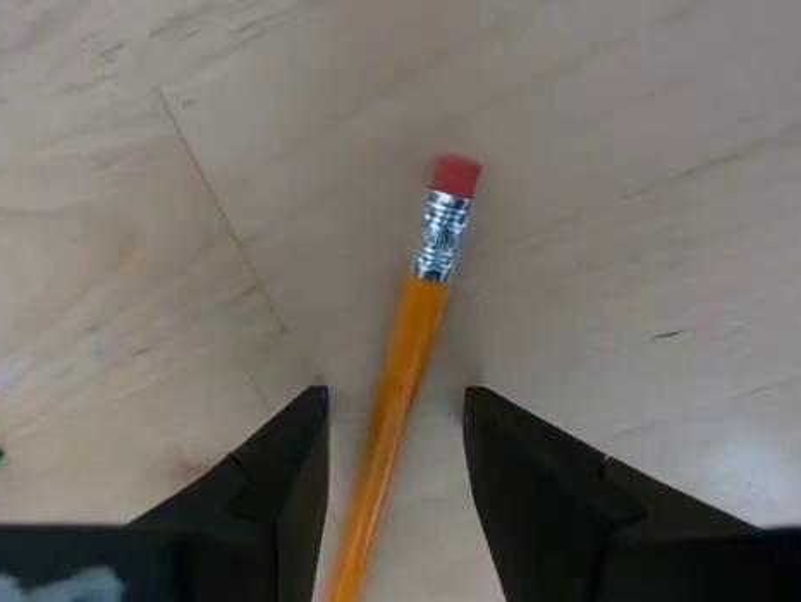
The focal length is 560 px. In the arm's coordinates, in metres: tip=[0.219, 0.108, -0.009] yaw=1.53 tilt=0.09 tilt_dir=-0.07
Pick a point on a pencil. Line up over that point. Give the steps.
Pencil: at (401, 387)
Going straight down, the gripper lands at: (394, 405)
Offset right in the image ≈ 0.001 m
Offset up in the image ≈ 0.004 m
Image right, in the arm's axes = (cos(yaw), sin(yaw)) = (cos(1.53), sin(1.53)) = (0.041, 0.999)
Image up, in the arm's axes = (-sin(yaw), cos(yaw)) = (-0.999, 0.041)
Move = offset right × image right + offset up × image up = 0.001 × (0.041, 0.999) + 0.004 × (-0.999, 0.041) = (-0.004, 0.001) m
New position = tip + move = (0.219, 0.108) + (-0.004, 0.001) = (0.215, 0.109) m
Distance to move = √((-0.004)² + 0.001²) = 0.004 m
Lined up before moving (within 0.02 m)? 0.004 < 0.02, so yes
